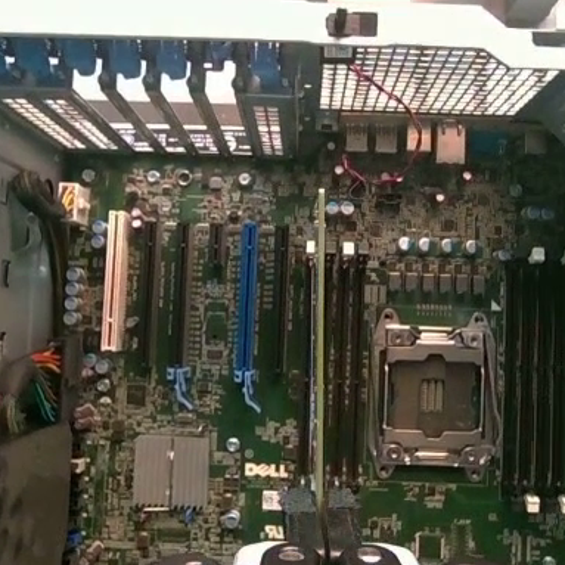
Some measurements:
If the image were cropped to keep only x < width / 2, would the silver heatsink be cut out?
Answer: No.
Would rotating the camera to the left push the silver heatsink further from the centre of view?
Answer: No.
